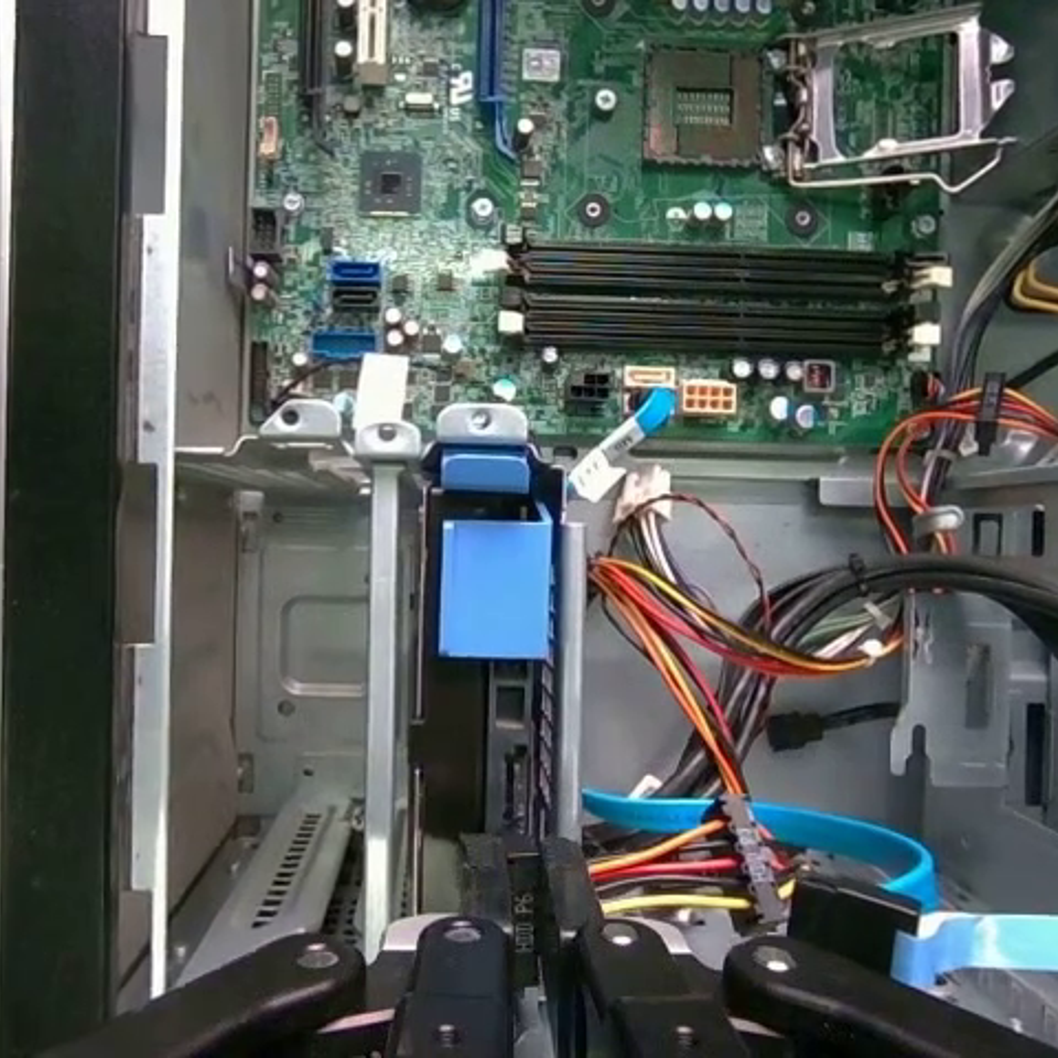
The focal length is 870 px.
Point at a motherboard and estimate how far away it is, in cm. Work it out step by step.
Pixel: (523, 197)
Edge pixels: (252, 223), (937, 223)
Span in pixels = 937 − 252 = 685 px
True span ≈ 24.1 cm
Depth = focal length × true span ÷ span in pixels = 870 × 24.1 ÷ 685 = 30.6 cm
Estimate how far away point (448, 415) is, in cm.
16.4
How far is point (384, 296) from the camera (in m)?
0.304
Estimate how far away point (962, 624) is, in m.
0.268
